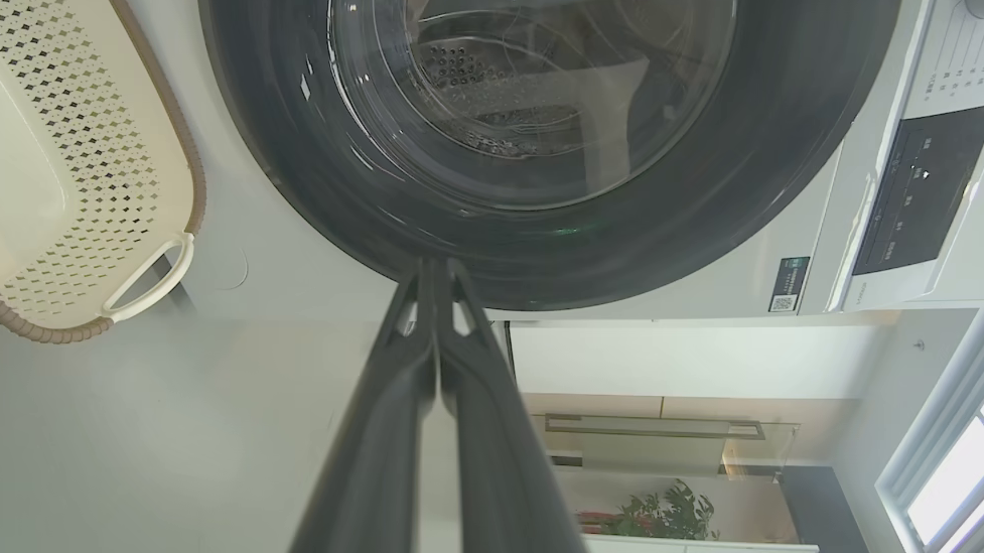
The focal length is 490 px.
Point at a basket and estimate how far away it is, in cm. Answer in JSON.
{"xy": [32, 59], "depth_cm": 41.5}
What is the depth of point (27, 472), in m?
0.435
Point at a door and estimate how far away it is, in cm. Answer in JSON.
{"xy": [263, 81], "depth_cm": 39.2}
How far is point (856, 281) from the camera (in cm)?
42.8
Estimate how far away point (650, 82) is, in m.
0.393
